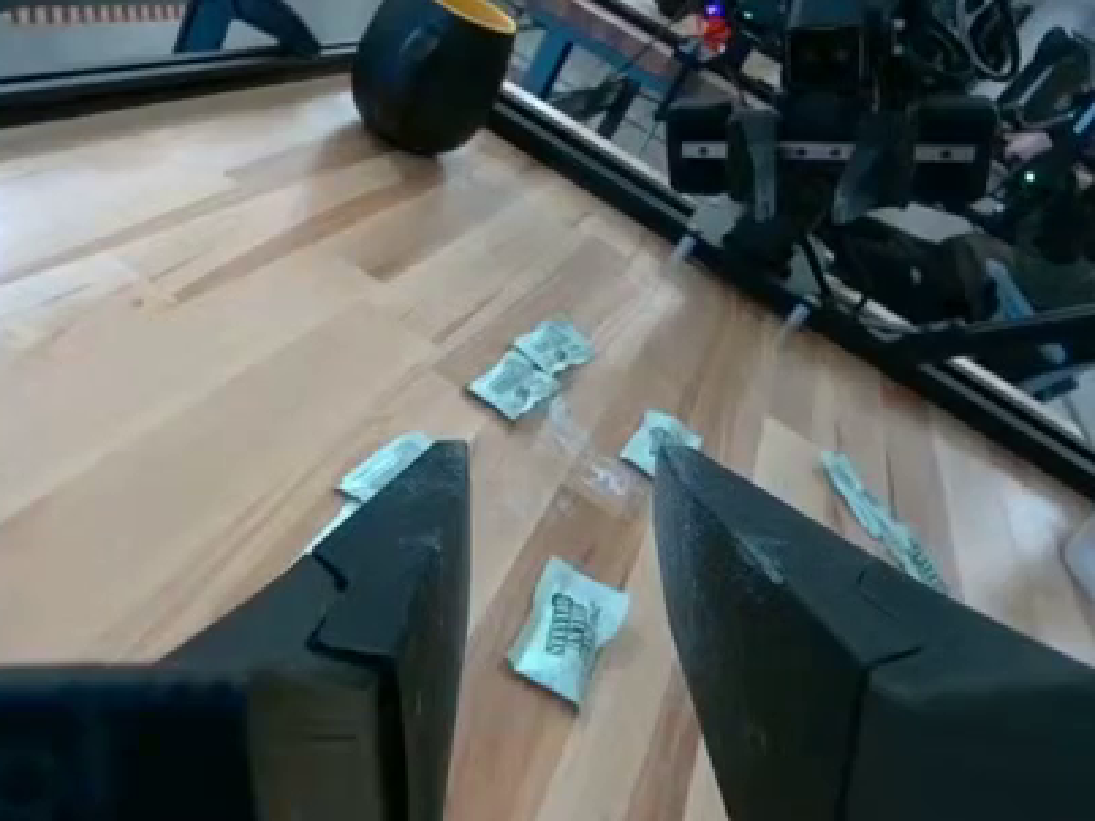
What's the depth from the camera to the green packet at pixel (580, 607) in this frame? Approx. 332 mm.
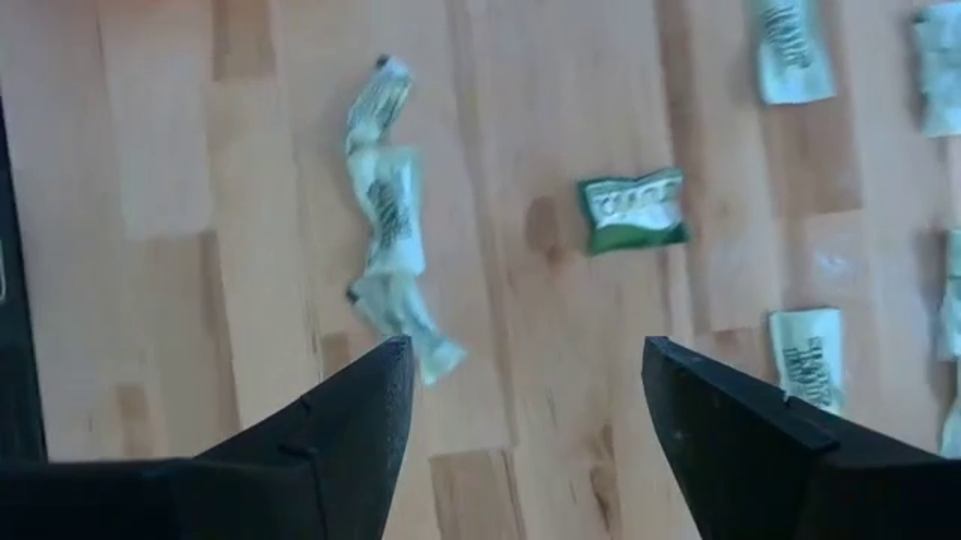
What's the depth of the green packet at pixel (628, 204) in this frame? Approx. 224 mm.
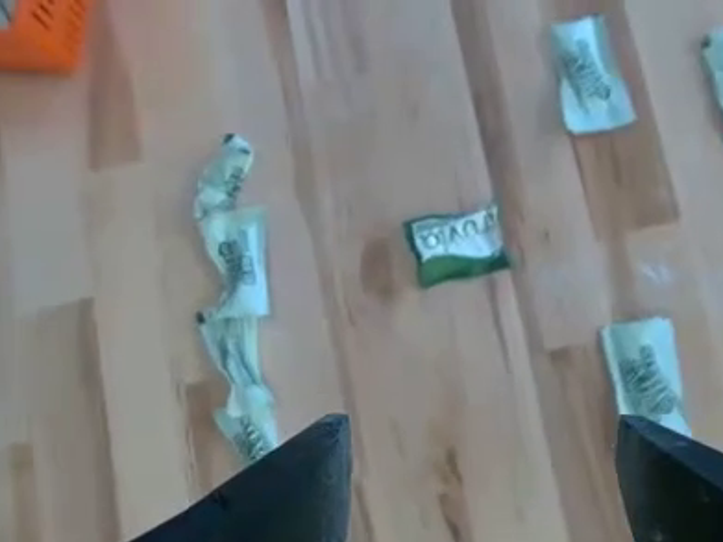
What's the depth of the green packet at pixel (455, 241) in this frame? Approx. 298 mm.
